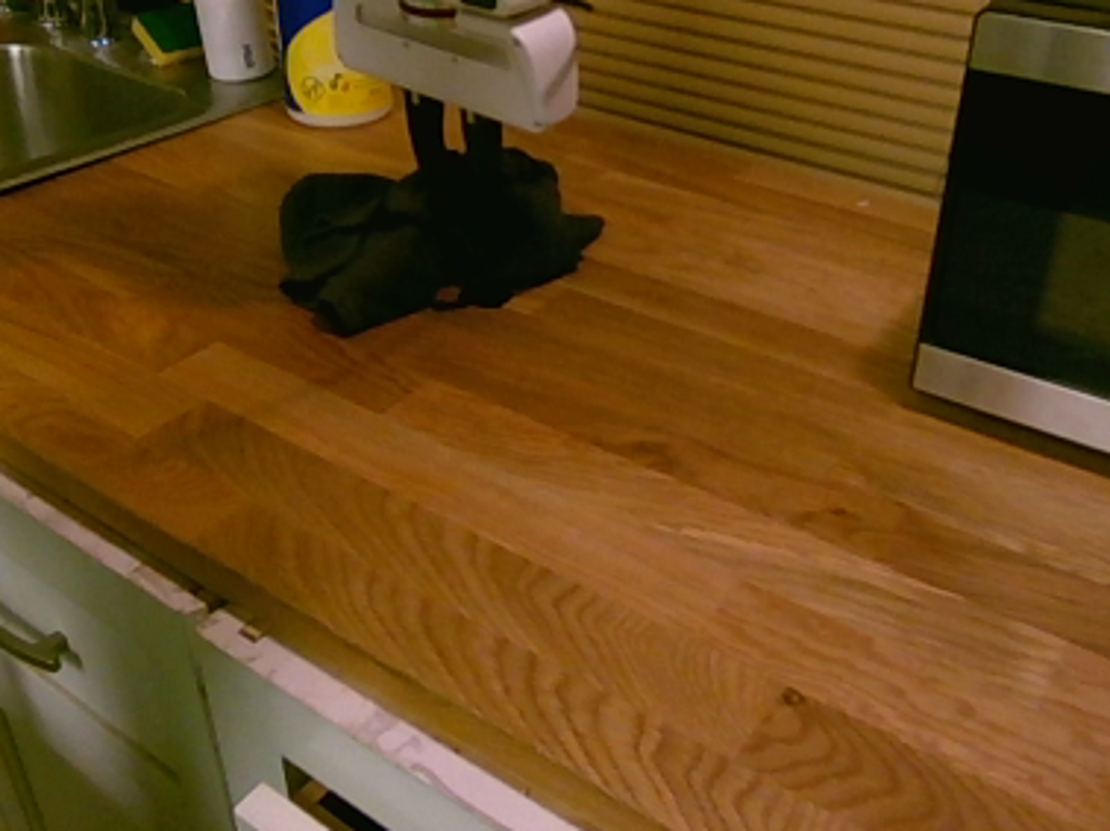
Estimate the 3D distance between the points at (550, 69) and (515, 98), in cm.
3.5
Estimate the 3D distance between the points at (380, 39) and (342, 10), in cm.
3.9
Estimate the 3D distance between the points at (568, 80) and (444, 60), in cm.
9.1
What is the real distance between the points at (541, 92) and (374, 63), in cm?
15.8
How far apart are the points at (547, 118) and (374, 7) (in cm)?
16.0
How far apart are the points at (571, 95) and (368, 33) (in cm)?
16.5
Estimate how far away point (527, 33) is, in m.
0.704
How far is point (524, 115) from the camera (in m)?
0.743
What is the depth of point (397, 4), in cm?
77.3
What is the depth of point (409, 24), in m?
0.778
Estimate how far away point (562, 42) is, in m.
0.722
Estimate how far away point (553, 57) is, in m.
0.718
